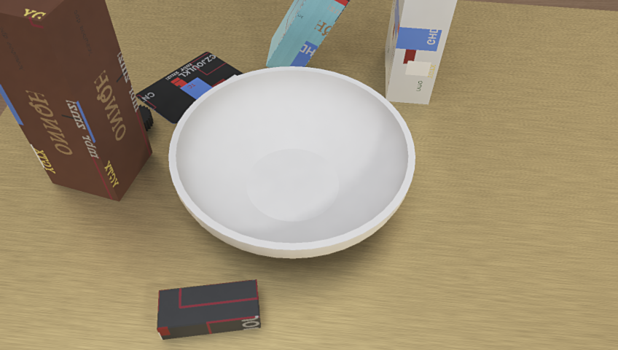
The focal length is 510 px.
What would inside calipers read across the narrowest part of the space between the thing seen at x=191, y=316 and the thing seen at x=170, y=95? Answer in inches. approx. 6.4 inches
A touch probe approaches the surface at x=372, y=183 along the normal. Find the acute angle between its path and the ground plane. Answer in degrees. approx. 61 deg
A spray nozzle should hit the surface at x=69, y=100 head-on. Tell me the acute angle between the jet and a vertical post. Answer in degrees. approx. 90 deg
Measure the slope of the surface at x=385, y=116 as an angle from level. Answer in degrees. approx. 79 deg
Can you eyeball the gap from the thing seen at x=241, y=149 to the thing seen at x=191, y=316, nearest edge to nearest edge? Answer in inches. approx. 0.6 inches
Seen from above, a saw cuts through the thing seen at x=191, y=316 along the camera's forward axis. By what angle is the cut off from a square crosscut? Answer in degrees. approx. 8 deg
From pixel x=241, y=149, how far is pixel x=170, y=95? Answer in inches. approx. 3.9 inches
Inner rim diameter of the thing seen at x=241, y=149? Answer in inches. approx. 6.3 inches
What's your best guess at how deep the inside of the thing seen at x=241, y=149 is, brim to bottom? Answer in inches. approx. 1.7 inches
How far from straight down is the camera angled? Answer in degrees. approx. 39 deg
